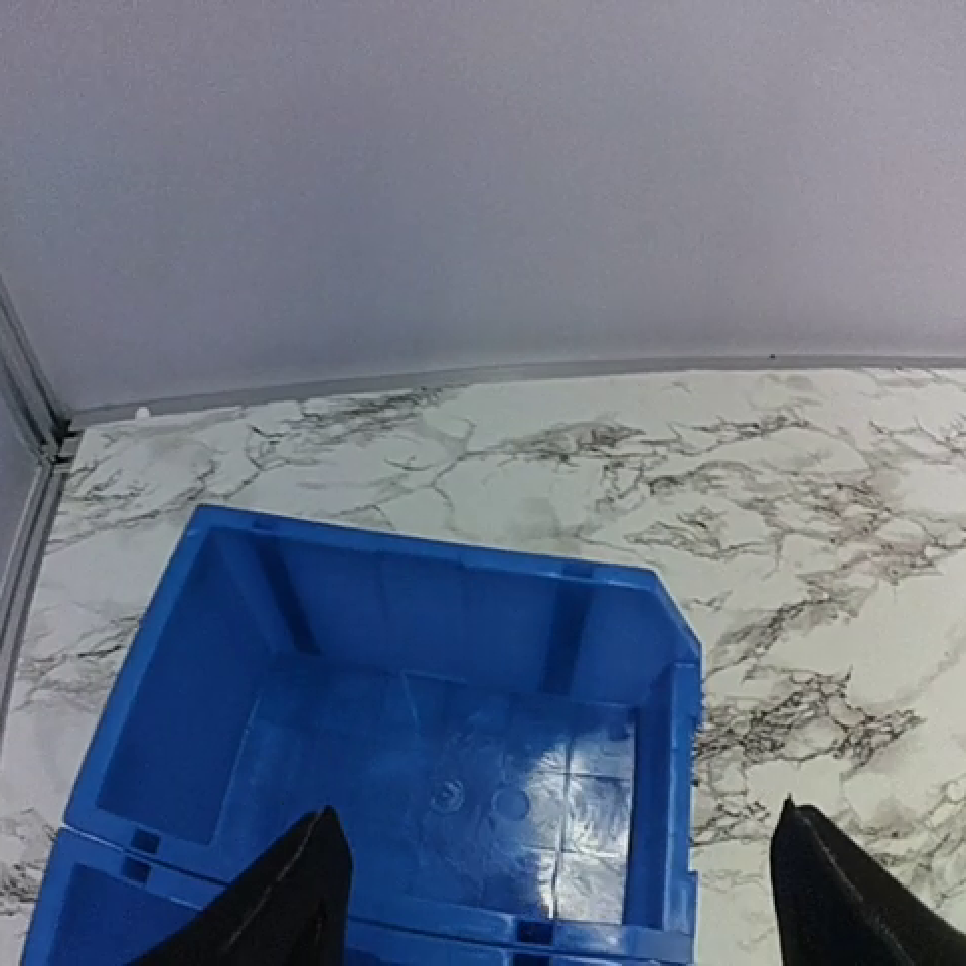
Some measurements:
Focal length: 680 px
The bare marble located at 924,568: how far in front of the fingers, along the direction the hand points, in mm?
309 millimetres from the fingertips.
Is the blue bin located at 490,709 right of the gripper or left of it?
left
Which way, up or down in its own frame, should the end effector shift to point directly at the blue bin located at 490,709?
It's down.
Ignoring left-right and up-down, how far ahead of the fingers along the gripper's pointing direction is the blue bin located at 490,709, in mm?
203 millimetres ahead.
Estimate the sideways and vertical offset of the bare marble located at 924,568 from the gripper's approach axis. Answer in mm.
You'd move 260 millimetres right and 138 millimetres down.
